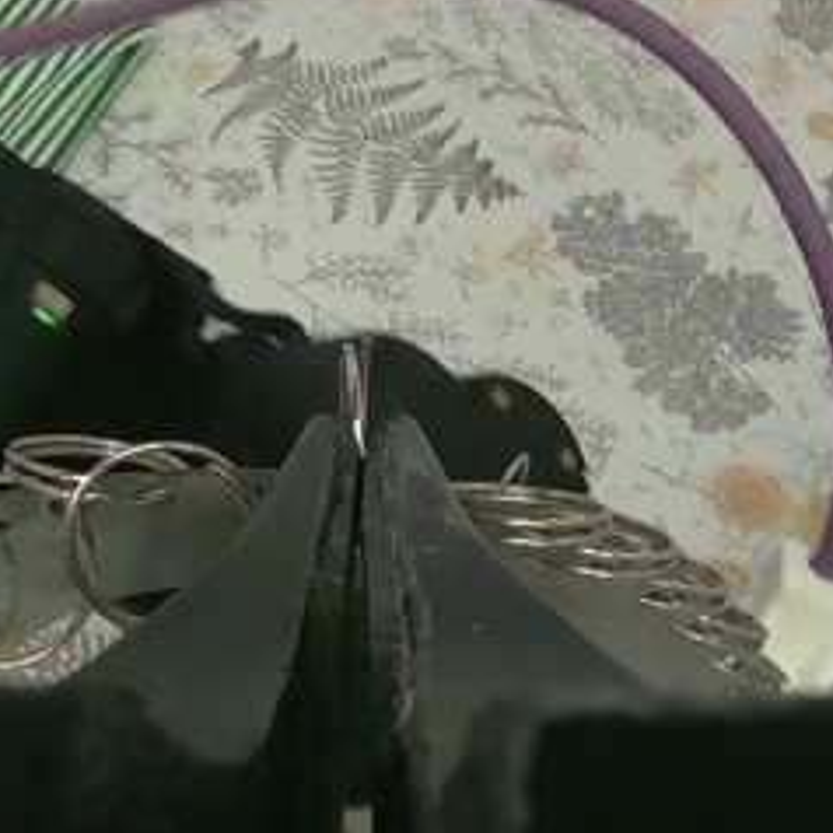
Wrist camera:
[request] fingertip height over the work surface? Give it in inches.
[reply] 13.9 inches
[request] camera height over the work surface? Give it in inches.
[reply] 19.1 inches
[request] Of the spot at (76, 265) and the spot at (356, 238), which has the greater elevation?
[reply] the spot at (76, 265)
